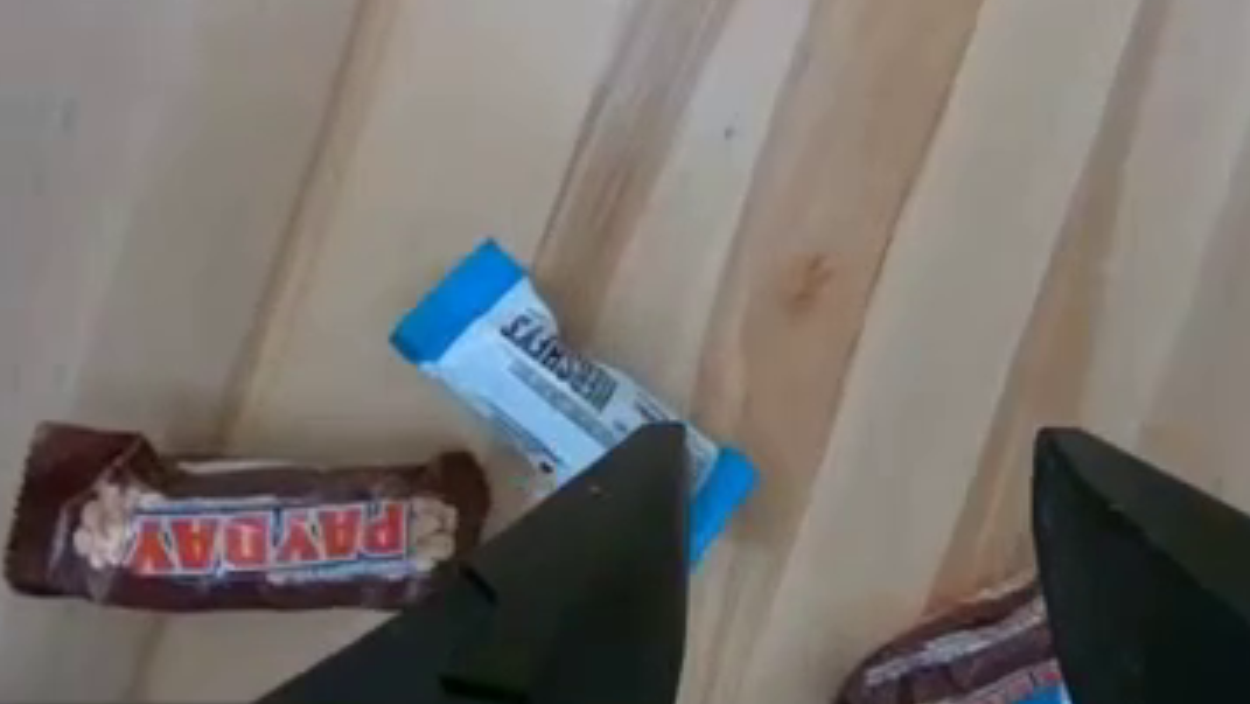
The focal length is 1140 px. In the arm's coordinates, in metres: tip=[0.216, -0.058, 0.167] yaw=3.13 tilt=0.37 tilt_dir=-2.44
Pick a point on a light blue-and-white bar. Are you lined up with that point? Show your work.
Light blue-and-white bar: at (572, 387)
Where the gripper would land: (605, 281)
Error right in the picture ≈ -0.011 m
Error up in the picture ≈ -0.021 m
Picture right, in the arm's axes = (cos(yaw), sin(yaw)) = (cos(3.13), sin(3.13)) = (-1.000, 0.012)
Picture up, in the arm's axes = (-sin(yaw), cos(yaw)) = (-0.012, -1.000)
Move = error right × picture right + error up × picture up = -0.011 × (-1.000, 0.012) + (-0.021) × (-0.012, -1.000) = (0.011, 0.021) m
Target = tip + move = (0.216, -0.058) + (0.011, 0.021) = (0.227, -0.037) m
Length of the move = √(0.011² + 0.021²) = 0.024 m
Lined up (within 0.02 m)? 0.024 ≥ 0.02, so no
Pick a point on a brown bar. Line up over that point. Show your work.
Brown bar: at (246, 516)
Where the gripper would land: (605, 281)
Error right in the picture ≈ -0.080 m
Error up in the picture ≈ -0.045 m
Picture right, in the arm's axes = (cos(yaw), sin(yaw)) = (cos(3.13), sin(3.13)) = (-1.000, 0.012)
Picture up, in the arm's axes = (-sin(yaw), cos(yaw)) = (-0.012, -1.000)
Move = error right × picture right + error up × picture up = -0.080 × (-1.000, 0.012) + (-0.045) × (-0.012, -1.000) = (0.081, 0.044) m
Target = tip + move = (0.216, -0.058) + (0.081, 0.044) = (0.297, -0.014) m
Length of the move = √(0.081² + 0.044²) = 0.092 m
Already lined up (within 0.02 m)? 0.092 ≥ 0.02, so no
